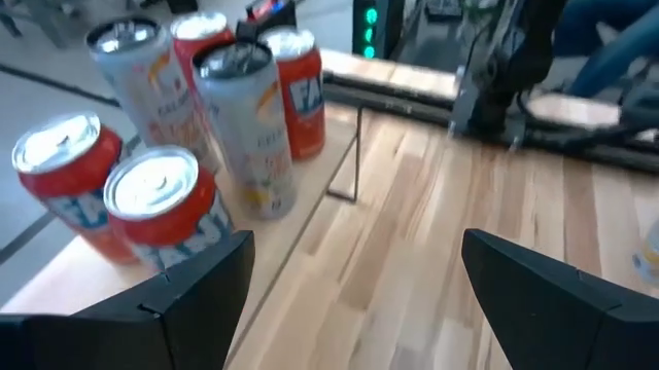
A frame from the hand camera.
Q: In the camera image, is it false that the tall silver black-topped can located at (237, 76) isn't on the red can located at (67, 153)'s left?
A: No.
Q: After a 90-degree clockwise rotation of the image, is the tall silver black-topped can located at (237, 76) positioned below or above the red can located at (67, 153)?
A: Below.
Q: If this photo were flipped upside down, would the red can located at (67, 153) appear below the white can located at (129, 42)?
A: No.
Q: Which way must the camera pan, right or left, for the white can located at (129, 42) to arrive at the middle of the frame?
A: Left.
